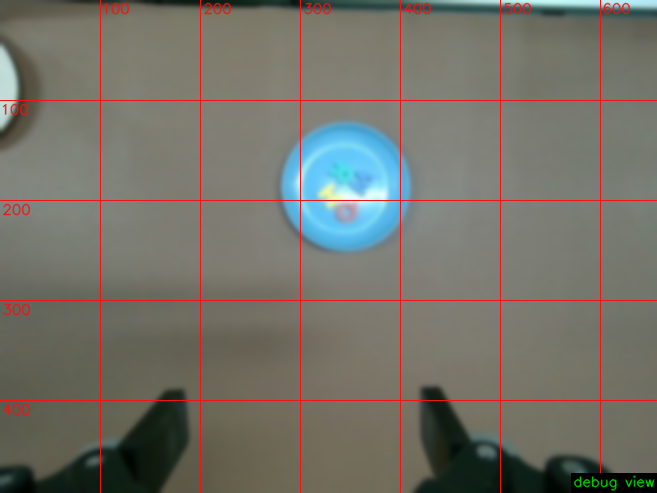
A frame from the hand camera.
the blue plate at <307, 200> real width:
19.6cm
